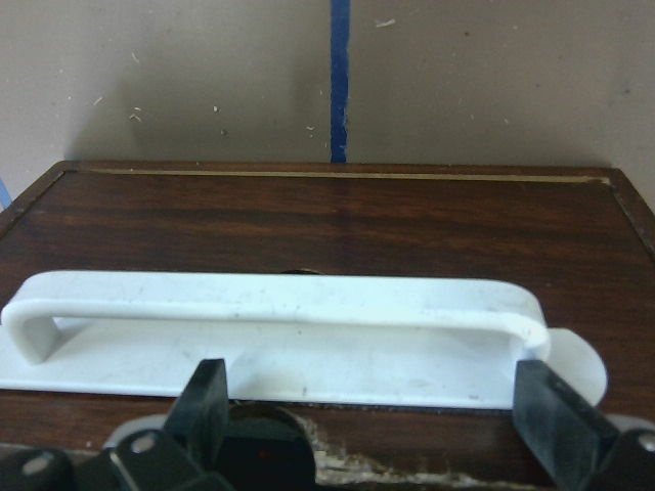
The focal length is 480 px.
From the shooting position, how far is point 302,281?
152mm

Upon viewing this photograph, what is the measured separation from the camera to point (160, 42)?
0.845 ft

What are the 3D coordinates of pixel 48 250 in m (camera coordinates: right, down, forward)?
(-0.144, 0.003, 0.240)

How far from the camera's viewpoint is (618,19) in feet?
0.754

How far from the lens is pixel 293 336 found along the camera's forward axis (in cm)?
17.5

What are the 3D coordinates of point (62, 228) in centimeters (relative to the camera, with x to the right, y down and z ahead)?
(-14.5, -0.8, 25.4)

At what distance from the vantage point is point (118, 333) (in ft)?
0.577

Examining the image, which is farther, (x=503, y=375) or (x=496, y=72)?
(x=496, y=72)

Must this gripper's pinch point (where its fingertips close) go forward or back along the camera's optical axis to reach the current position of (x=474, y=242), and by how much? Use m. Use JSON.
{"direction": "forward", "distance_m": 0.072}

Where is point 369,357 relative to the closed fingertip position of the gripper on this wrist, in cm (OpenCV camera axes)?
(0.1, 0.1, 0.9)

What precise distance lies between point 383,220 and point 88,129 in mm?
194

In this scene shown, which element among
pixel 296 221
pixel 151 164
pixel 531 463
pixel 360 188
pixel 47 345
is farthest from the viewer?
pixel 151 164

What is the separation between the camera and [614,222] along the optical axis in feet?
0.789

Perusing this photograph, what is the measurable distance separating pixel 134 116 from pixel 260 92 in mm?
81

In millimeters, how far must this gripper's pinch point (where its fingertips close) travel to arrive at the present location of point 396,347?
16

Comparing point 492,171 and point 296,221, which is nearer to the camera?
point 296,221

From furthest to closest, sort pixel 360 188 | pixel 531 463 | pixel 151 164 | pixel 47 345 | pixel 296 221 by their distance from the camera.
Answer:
pixel 151 164 > pixel 360 188 > pixel 296 221 > pixel 47 345 > pixel 531 463

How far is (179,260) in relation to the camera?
0.230m

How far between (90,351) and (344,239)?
0.394 ft

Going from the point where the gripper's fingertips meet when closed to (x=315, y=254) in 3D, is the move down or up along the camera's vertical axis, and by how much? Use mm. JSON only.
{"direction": "up", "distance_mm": 34}

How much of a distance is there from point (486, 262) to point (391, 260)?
0.043 metres

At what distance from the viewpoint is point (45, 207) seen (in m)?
0.269

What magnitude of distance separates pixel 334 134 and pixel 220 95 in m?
0.069

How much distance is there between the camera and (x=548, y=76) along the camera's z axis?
0.250 meters

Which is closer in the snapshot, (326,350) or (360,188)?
(326,350)

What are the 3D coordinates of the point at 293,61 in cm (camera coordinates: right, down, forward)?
(-2.3, -9.8, 25.8)

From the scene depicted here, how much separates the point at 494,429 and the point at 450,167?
171 mm
